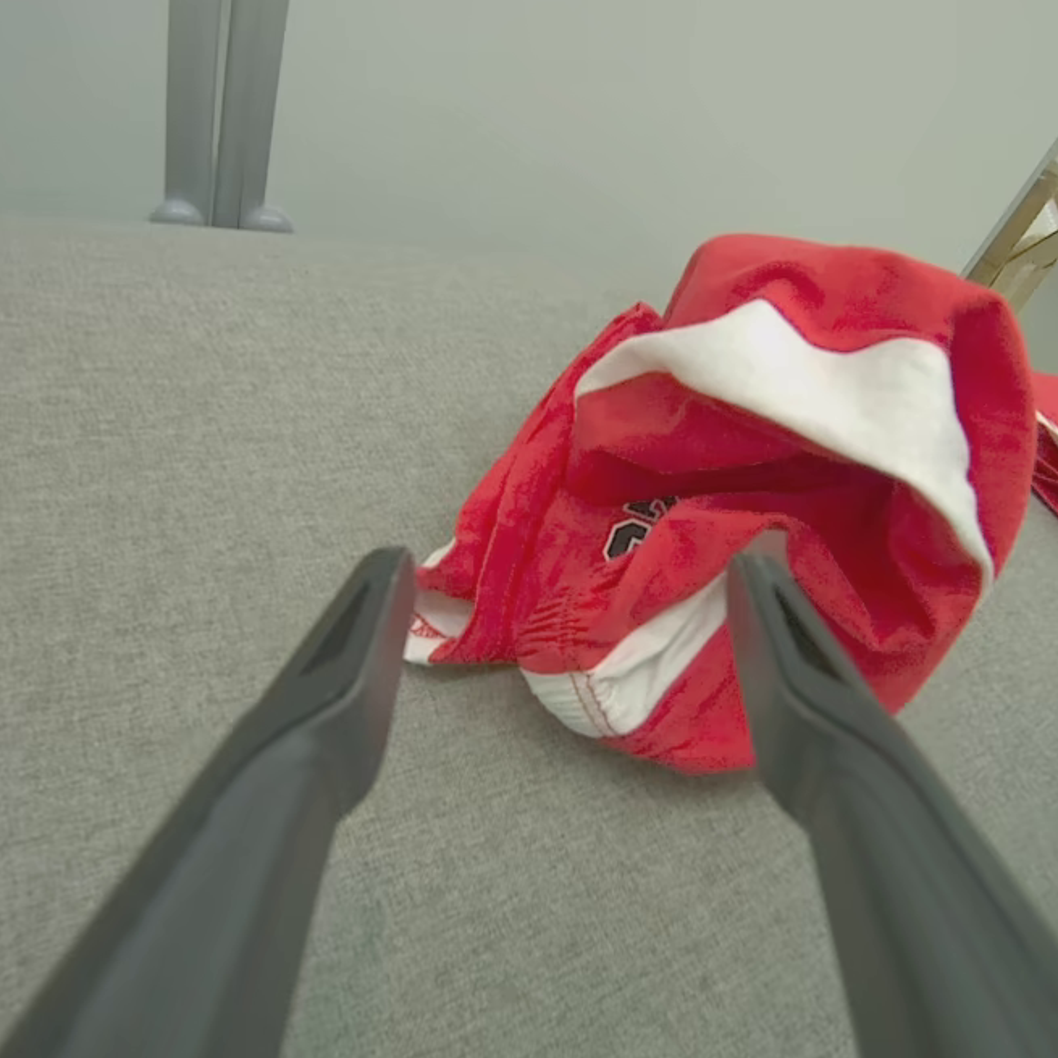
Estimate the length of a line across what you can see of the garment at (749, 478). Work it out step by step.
Actual span ~ 13.7 cm
Edges: (629, 754), (851, 247)
Span in the image = sqrt((851 - 629)**2 + (754 - 247)**2) = 553 px
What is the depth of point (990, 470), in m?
0.182
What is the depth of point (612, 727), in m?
0.188
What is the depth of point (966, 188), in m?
0.997
